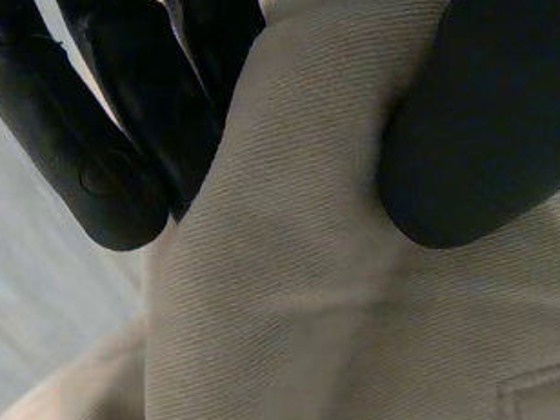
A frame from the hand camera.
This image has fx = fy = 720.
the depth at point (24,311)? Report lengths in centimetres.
Along the camera's viewing axis, point (24,311) is 64.9 centimeters out.
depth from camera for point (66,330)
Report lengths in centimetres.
From where the picture was taken, point (66,330) is about 66.3 centimeters away.
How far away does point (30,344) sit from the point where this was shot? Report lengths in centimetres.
The image puts point (30,344) at a depth of 65.0 centimeters.
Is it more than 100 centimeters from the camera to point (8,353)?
no
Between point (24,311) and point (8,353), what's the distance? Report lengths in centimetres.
Point (8,353) lies at a distance from point (24,311) of about 4.0 centimeters.
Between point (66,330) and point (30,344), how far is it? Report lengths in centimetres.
The segment joining point (30,344) and point (66,330) has a length of 3.4 centimeters.
